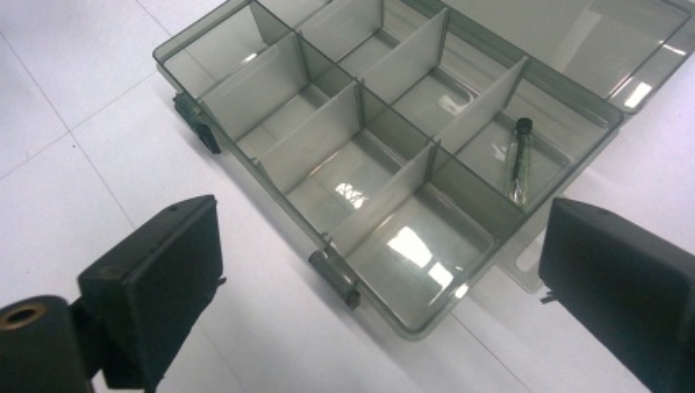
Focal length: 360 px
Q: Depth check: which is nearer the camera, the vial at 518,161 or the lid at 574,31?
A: In the comparison between the vial at 518,161 and the lid at 574,31, the closer to the camera is the vial.
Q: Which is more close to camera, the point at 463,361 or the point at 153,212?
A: Between the point at 463,361 and the point at 153,212, the one more in the foreground is the point at 463,361.
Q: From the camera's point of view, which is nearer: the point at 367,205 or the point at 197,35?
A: Depth-wise, of the point at 367,205 and the point at 197,35, the nearer is the point at 367,205.
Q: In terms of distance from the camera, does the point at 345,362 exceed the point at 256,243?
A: no
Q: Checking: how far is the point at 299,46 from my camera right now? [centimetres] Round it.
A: The point at 299,46 has a depth from the camera of 19 cm.
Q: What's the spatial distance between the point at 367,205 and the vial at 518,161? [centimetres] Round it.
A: Between the point at 367,205 and the vial at 518,161, the distance is 9 cm.
